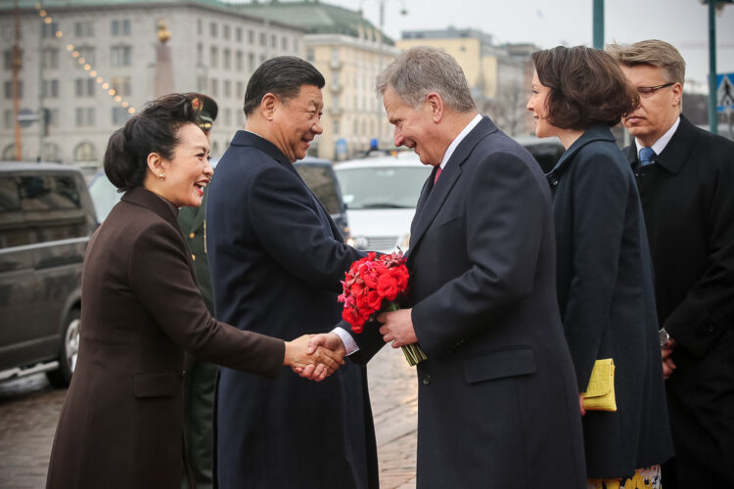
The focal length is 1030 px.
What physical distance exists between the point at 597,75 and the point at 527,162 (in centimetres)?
64

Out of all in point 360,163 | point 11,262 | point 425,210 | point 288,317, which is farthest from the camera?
point 360,163

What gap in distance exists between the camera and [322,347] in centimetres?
396

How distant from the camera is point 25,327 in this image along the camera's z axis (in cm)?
936

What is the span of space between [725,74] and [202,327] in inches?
755

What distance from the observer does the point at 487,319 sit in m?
3.19

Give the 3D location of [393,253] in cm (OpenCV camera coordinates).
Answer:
(9, 3, 349)

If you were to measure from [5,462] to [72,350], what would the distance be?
2.86 m

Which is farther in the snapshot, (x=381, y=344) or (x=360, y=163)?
(x=360, y=163)

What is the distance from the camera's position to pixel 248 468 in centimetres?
405

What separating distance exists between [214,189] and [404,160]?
12.3 metres

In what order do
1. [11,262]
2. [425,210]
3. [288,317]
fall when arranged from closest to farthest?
[425,210] < [288,317] < [11,262]

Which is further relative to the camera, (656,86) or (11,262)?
(11,262)

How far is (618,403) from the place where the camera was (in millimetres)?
3635

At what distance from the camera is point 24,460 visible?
7.51 metres

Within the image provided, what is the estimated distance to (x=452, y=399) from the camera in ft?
11.0

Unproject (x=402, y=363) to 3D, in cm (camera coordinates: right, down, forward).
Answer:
(39, 131, 1134)

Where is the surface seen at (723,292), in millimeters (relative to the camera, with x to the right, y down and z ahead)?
(1418, 193, 4098)

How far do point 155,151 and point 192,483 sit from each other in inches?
47.8

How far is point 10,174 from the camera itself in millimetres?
9625

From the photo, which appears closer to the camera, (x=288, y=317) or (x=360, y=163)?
(x=288, y=317)

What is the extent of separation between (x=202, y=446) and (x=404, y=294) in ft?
8.88

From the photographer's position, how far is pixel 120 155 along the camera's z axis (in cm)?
363
